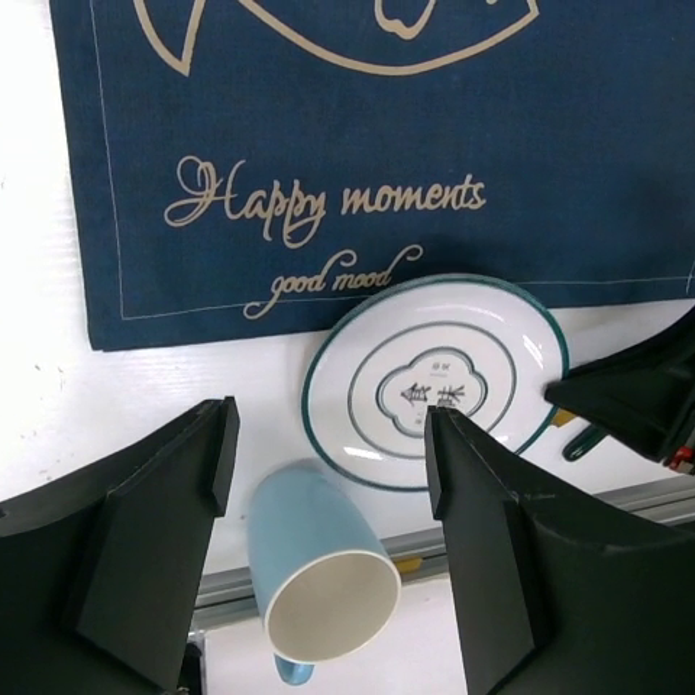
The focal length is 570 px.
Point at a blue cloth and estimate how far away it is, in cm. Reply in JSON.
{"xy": [284, 158], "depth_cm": 31.6}
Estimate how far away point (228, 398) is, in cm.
26.9
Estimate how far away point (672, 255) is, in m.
0.440
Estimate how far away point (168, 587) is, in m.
0.107
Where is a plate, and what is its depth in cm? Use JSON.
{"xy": [468, 343], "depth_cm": 37.0}
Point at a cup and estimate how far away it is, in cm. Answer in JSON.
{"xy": [326, 579], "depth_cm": 36.0}
